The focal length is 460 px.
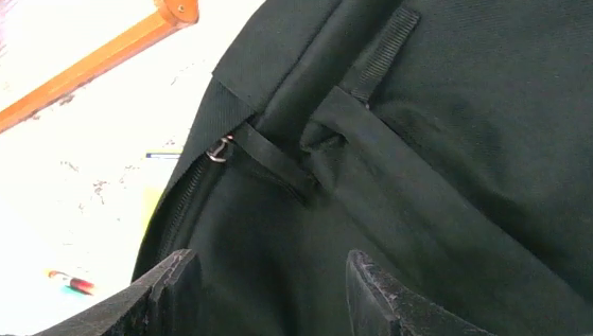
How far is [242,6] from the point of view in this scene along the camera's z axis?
372 millimetres

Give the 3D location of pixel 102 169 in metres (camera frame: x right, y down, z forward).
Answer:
(-0.198, 0.001, 0.465)

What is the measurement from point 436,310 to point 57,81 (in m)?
0.50

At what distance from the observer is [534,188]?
0.19 metres

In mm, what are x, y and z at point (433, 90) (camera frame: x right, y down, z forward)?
(61, -34, 209)

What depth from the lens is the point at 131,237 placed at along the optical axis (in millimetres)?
434

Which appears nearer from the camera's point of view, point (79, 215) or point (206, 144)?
point (206, 144)

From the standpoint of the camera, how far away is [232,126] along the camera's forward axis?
208mm

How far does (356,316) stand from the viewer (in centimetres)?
12.3

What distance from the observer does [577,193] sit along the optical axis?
183 mm

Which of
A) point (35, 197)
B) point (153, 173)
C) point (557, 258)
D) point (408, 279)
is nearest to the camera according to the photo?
point (557, 258)

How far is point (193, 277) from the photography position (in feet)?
0.44

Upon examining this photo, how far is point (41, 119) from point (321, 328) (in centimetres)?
45.9

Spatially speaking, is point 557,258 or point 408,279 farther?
point 408,279

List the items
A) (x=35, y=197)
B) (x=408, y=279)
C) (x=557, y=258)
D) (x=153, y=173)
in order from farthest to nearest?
(x=35, y=197) → (x=153, y=173) → (x=408, y=279) → (x=557, y=258)

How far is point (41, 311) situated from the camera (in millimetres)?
519

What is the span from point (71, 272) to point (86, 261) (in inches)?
1.32

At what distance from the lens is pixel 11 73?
58.7cm

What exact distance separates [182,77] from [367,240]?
249mm

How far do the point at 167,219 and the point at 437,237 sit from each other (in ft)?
0.39

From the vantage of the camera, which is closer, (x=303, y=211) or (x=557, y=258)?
(x=557, y=258)

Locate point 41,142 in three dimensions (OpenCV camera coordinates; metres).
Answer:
(-0.300, -0.030, 0.537)

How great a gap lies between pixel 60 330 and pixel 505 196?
168 millimetres
